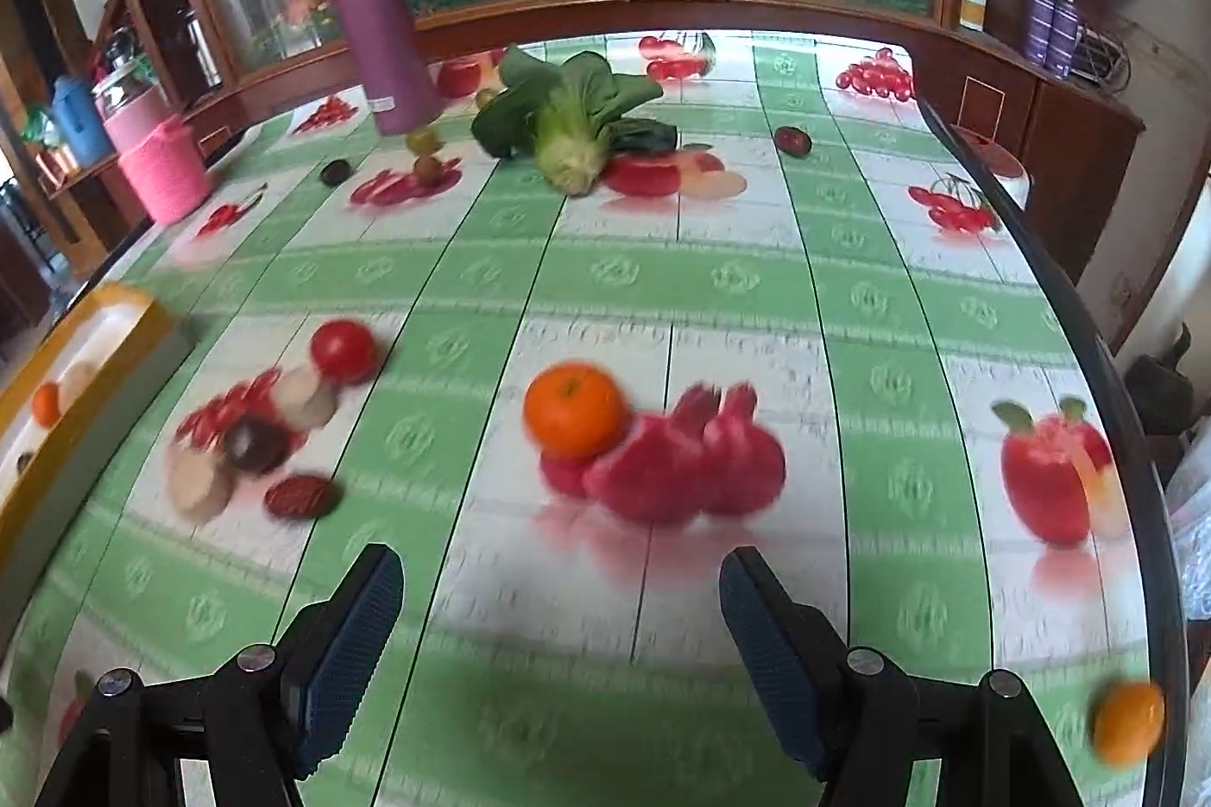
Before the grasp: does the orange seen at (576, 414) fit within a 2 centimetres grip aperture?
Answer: No.
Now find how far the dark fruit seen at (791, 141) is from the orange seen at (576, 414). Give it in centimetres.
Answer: 26.6
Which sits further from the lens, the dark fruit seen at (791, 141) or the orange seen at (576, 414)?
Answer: dark fruit
